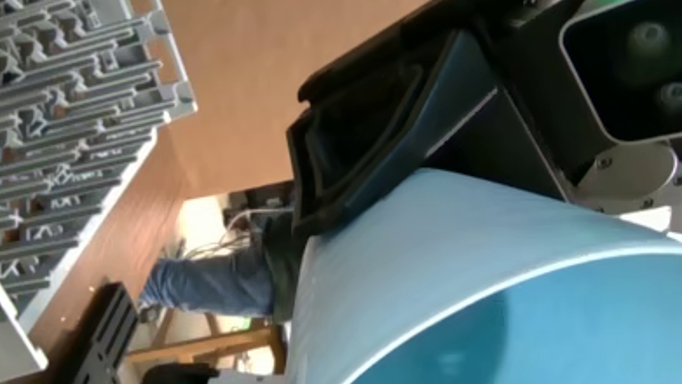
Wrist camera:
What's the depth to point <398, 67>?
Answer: roughly 7.0 inches
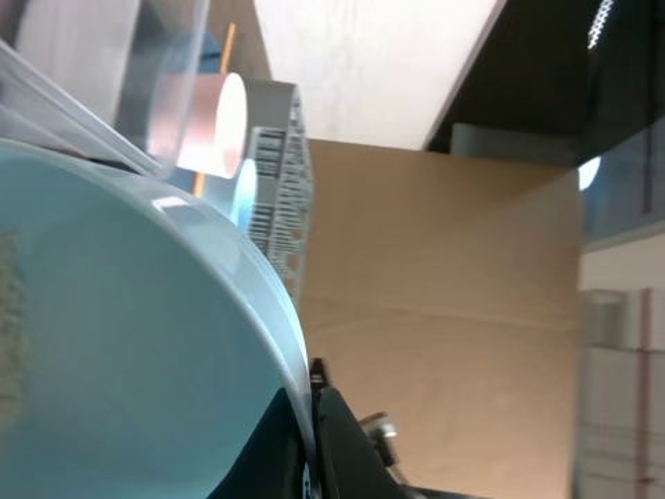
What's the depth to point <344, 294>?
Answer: roughly 45.1 inches
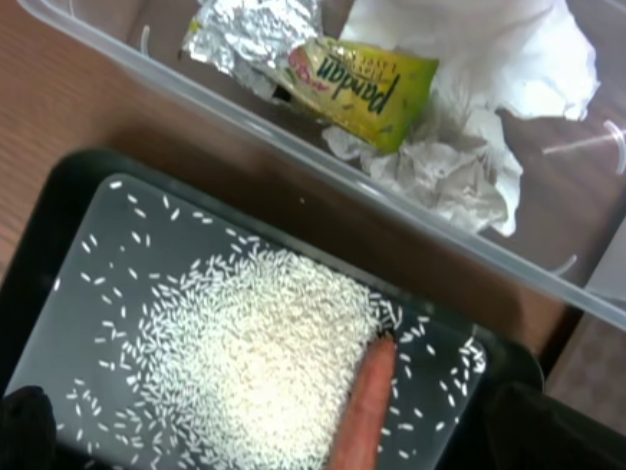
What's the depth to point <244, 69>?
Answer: roughly 9.7 inches
